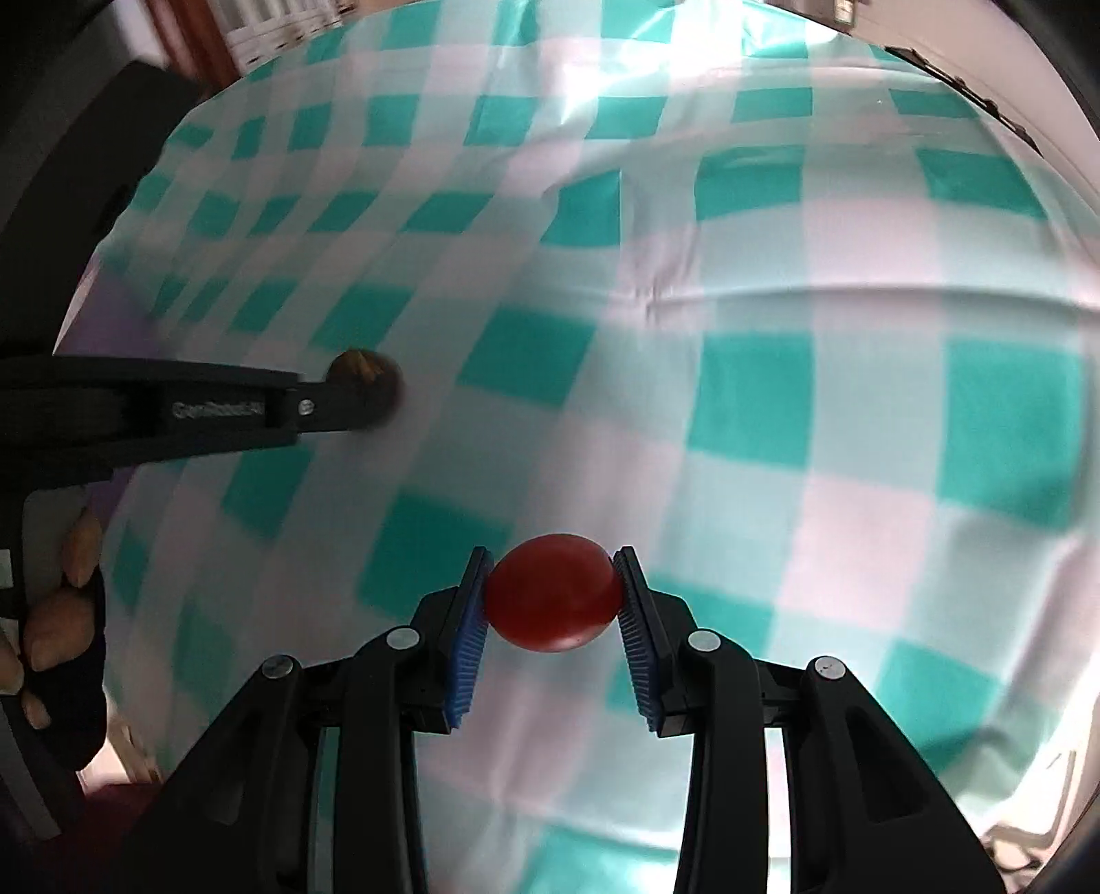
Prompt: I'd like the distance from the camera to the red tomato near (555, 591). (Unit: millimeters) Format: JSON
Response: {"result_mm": 98}

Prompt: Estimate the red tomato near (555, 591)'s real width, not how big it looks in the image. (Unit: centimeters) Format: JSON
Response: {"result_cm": 3}

